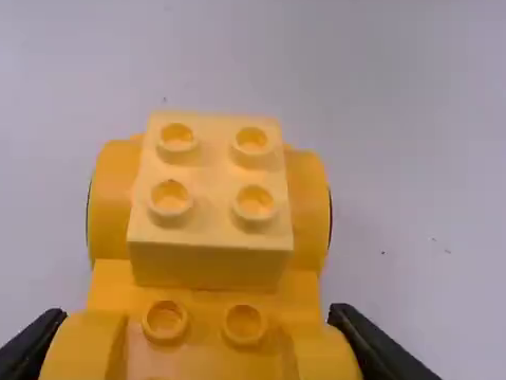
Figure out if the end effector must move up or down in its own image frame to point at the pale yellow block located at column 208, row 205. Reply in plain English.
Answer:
Seen from the hand camera, aiming at the pale yellow block located at column 208, row 205 calls for a shift up.
